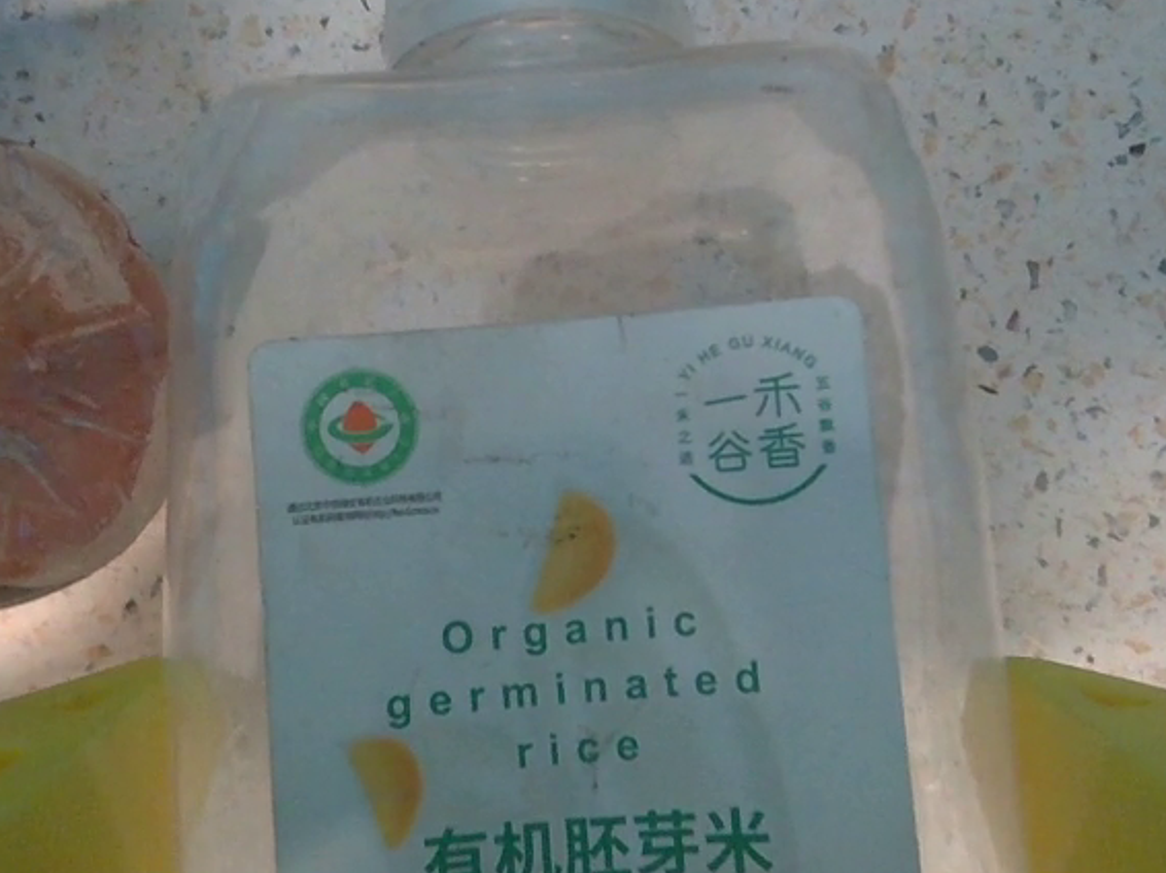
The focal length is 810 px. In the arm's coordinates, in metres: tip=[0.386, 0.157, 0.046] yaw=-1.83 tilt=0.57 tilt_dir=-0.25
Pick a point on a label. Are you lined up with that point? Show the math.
Label: pixel (581, 635)
Going straight down, the gripper lands at: (589, 700)
Error right in the image ≈ -0.001 m
Error up in the image ≈ 0.010 m
Image right, in the arm's axes = (cos(yaw), sin(yaw)) = (cos(-1.83), sin(-1.83)) = (-0.256, -0.967)
Image up, in the arm's axes = (-sin(yaw), cos(yaw)) = (0.967, -0.256)
Move = error right × image right + error up × image up = -0.001 × (-0.256, -0.967) + 0.010 × (0.967, -0.256) = (0.010, -0.002) m
Target = tip + move = (0.386, 0.157) + (0.010, -0.002) = (0.396, 0.155) m
Distance to move = √(0.010² + (-0.002)²) = 0.010 m
Lined up (within 0.02 m)? 0.010 < 0.02, so yes
